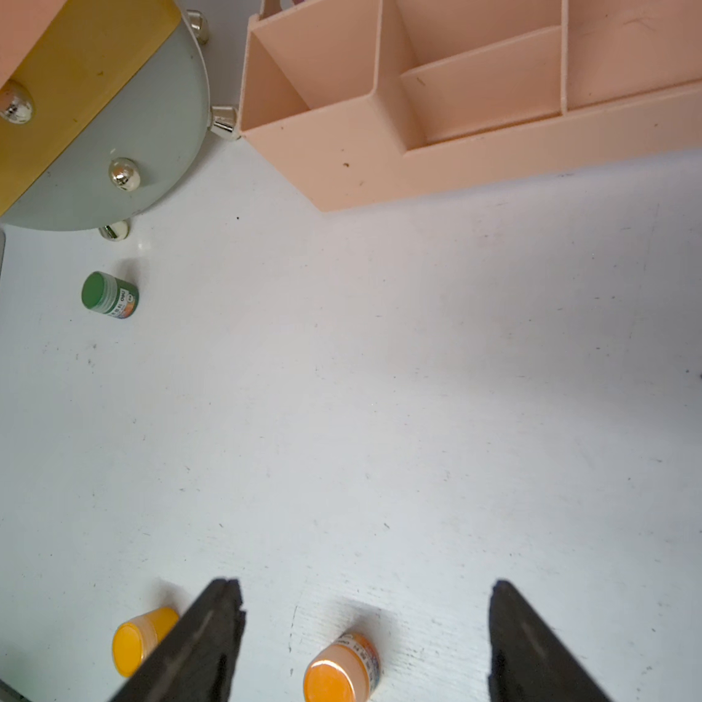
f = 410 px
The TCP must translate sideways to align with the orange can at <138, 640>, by 14.8 centimeters left.
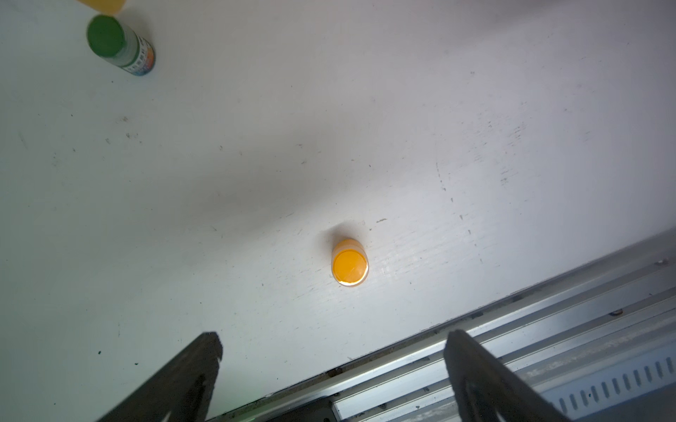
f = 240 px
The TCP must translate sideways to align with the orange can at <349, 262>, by 1.3 centimeters right.
